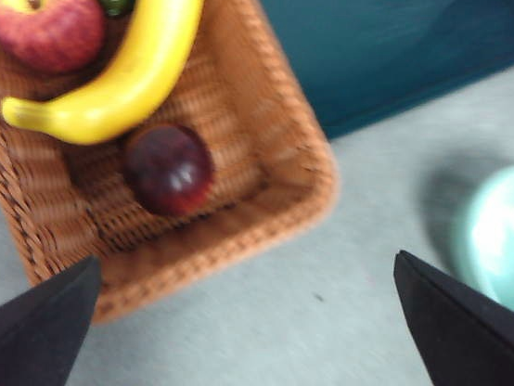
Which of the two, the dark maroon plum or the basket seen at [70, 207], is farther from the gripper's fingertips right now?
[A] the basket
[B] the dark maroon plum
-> A
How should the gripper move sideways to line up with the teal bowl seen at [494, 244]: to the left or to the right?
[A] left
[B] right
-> B
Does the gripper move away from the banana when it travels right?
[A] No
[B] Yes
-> B
